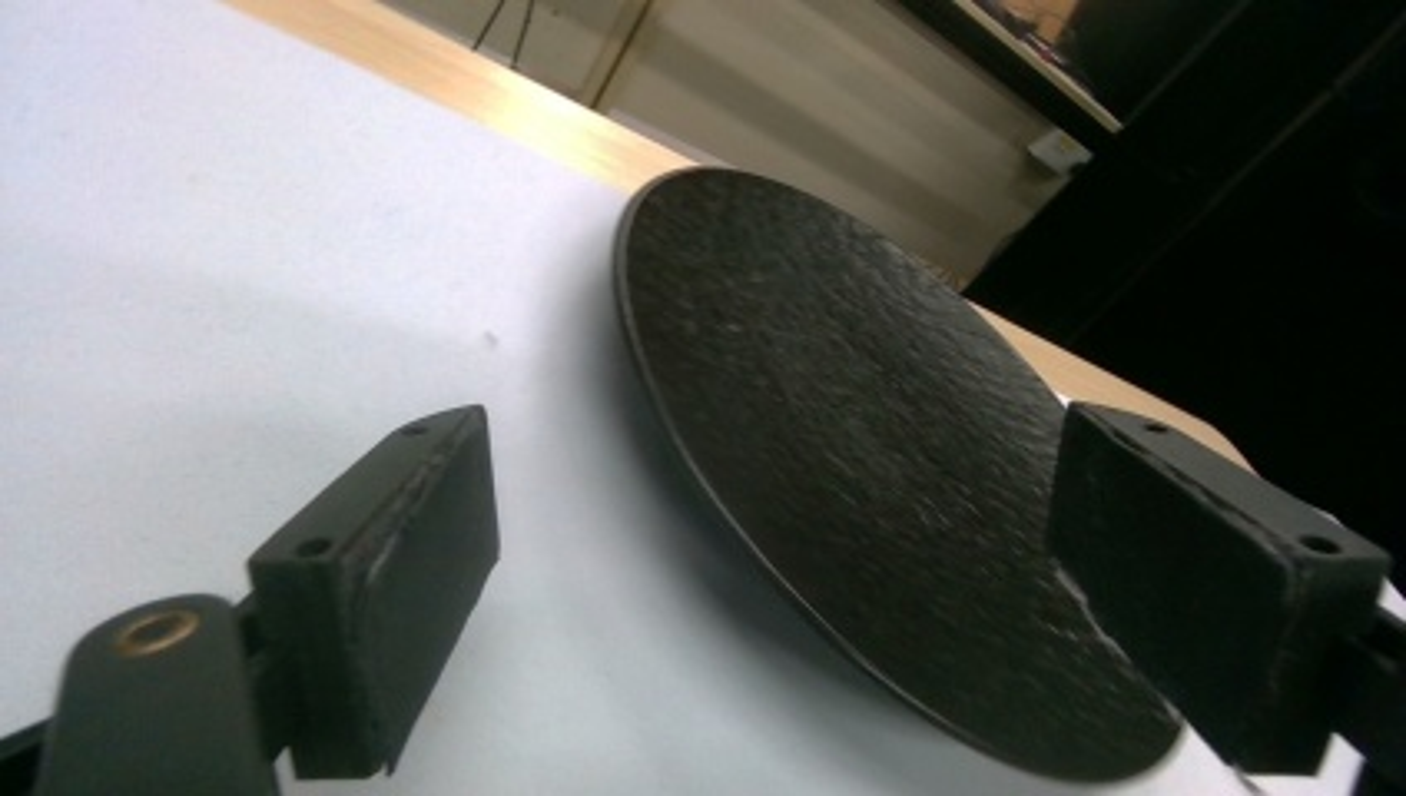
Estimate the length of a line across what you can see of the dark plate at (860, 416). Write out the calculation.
Real size ~ 19.5 cm
Opposite edges: (642, 192), (1162, 755)
Size in pixels = sqrt((1162 - 642)**2 + (755 - 192)**2) = 766 px
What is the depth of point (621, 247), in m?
0.18
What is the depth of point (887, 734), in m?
0.16
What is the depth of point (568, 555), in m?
0.14
